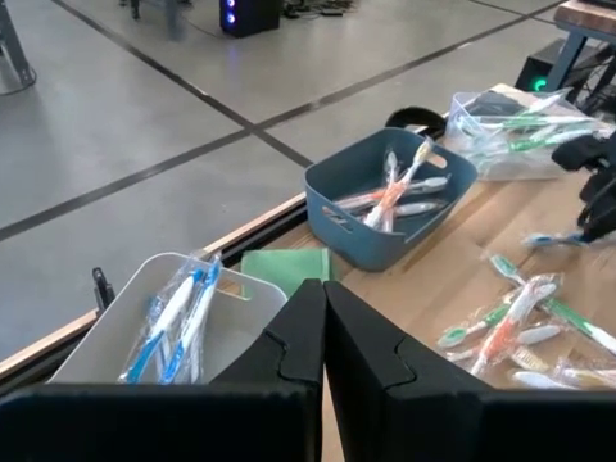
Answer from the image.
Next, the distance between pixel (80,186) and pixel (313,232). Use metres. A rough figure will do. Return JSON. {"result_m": 1.71}
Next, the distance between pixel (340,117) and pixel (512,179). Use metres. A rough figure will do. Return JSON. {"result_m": 1.97}
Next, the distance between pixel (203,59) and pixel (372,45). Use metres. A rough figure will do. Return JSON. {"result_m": 1.40}
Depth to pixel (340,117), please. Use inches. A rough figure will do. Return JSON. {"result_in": 100}
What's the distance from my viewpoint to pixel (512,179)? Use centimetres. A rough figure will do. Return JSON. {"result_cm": 66}
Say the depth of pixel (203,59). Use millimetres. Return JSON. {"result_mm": 2994}
